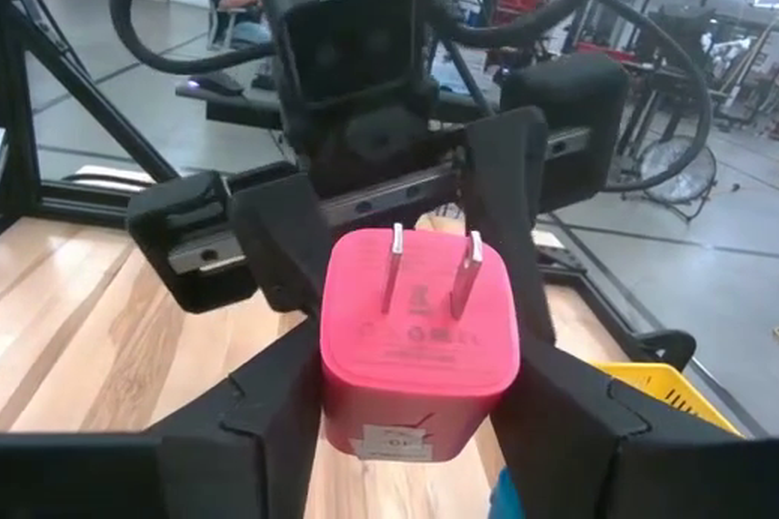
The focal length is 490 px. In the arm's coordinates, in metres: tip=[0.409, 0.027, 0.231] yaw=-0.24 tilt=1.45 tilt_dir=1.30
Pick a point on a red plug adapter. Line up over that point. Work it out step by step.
Red plug adapter: pixel (418, 333)
Spot straight below the gripper: (404, 336)
Offset right in the picture ≈ -0.004 m
Offset up in the picture ≈ -0.021 m
Picture right, in the arm's axes = (cos(yaw), sin(yaw)) = (cos(-0.24), sin(-0.24)) = (0.971, -0.238)
Picture up, in the arm's axes = (-sin(yaw), cos(yaw)) = (0.238, 0.971)
Move = offset right · picture right + offset up · picture up = -0.004 · (0.971, -0.238) + (-0.021) · (0.238, 0.971) = (-0.009, -0.019) m
Target = tip + move = (0.409, 0.027) + (-0.009, -0.019) = (0.400, 0.008) m
Length of the move = √((-0.009)² + (-0.019)²) = 0.021 m
Already lined up (within 0.02 m)? 0.021 ≥ 0.02, so no
